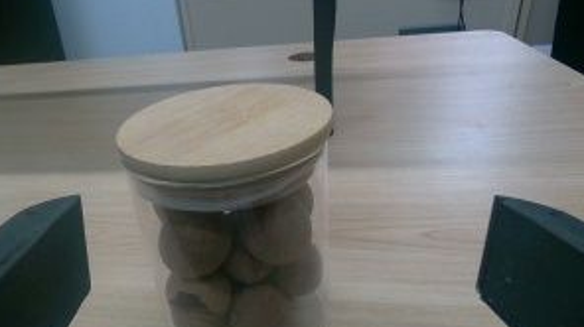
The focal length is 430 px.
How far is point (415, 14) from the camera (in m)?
1.511
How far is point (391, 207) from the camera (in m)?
0.229
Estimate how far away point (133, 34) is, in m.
1.718
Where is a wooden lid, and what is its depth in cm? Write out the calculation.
Pixel: (219, 134)
Edges: (120, 151), (330, 116)
Apparent size = sqrt((330 - 120)^2 + (151 - 116)^2) = 213 px
True size ≈ 6.4 cm
Distance = focal length * true size / apparent size = 430 * 6.4 / 213 = 12.9 cm
